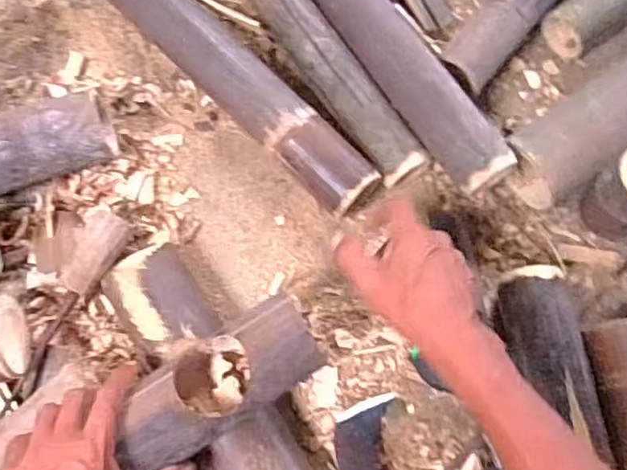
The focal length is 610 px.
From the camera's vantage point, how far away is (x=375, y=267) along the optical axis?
0.470 metres

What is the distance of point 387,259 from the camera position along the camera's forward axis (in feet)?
1.544

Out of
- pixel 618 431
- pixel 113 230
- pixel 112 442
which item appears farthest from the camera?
pixel 113 230

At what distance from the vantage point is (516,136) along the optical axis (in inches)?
26.27

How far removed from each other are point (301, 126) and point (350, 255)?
173mm

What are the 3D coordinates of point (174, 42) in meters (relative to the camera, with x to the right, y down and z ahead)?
(-0.151, -0.210, 0.646)

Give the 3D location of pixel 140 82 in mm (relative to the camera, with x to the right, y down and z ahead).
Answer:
(-194, -172, 671)

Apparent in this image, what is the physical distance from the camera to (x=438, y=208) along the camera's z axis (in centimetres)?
65.2

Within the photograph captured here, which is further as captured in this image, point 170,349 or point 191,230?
point 191,230

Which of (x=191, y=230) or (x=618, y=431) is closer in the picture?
(x=618, y=431)

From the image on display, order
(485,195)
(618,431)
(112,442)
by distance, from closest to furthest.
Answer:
1. (112,442)
2. (618,431)
3. (485,195)

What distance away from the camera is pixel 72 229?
61.4 cm

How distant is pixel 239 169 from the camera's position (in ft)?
2.147

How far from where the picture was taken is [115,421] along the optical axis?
49.1cm

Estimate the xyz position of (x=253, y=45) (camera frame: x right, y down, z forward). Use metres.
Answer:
(-0.069, -0.217, 0.681)

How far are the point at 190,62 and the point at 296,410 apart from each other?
37.2 cm

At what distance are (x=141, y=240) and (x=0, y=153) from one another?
0.156 m

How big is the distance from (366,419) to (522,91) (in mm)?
401

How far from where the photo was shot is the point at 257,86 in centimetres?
60.6

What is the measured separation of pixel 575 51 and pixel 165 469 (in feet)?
1.979

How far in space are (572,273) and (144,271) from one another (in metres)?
0.431

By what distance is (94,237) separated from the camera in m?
0.578
